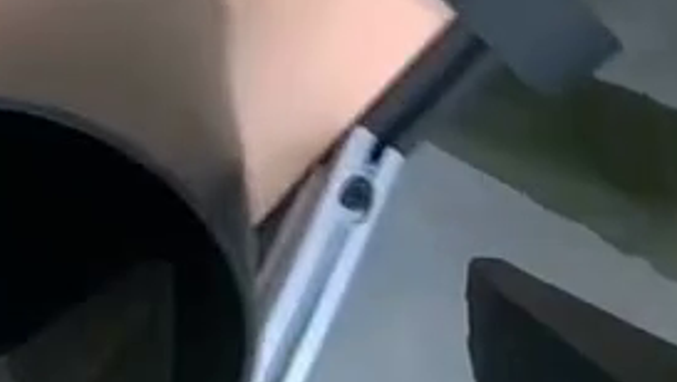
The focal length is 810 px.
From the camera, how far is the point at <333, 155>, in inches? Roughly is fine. 10 inches.
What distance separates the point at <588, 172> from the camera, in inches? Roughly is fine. 30 inches.
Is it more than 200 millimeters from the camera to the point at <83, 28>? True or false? False.
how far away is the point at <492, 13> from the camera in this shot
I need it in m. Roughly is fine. 0.22 meters.
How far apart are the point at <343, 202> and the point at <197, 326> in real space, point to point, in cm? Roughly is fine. 12 centimeters.
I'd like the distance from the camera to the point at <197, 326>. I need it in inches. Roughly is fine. 5 inches.
